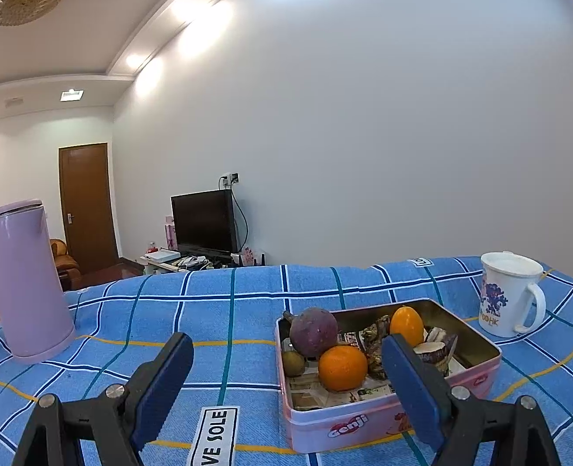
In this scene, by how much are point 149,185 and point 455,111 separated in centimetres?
301.3

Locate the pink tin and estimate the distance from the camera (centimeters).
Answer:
(371,425), 14.9 centimeters

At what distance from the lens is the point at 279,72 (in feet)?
5.041

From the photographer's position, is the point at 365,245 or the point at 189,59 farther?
the point at 189,59

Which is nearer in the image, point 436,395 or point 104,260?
point 436,395

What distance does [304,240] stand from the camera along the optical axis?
1618 mm

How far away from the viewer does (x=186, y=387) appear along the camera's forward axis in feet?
0.748

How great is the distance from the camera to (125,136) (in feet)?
10.607

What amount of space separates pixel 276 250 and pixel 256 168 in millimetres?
566

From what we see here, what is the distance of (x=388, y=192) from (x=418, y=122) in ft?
1.282

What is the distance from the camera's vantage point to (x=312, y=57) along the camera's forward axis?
1.373 metres

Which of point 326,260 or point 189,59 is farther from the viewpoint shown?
point 189,59

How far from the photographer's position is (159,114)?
2530 millimetres

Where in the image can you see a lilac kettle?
(23, 280)

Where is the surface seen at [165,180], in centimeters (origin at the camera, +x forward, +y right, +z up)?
(257.2, -125.6, 57.4)

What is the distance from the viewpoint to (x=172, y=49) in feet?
7.501

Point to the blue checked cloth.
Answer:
[152,311]

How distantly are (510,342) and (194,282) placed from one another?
0.468 meters

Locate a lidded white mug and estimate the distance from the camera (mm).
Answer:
[506,296], 246 mm

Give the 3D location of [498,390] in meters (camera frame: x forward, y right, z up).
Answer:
(0.165, 0.209, -0.145)

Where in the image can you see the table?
(239,311)

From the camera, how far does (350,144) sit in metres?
1.342
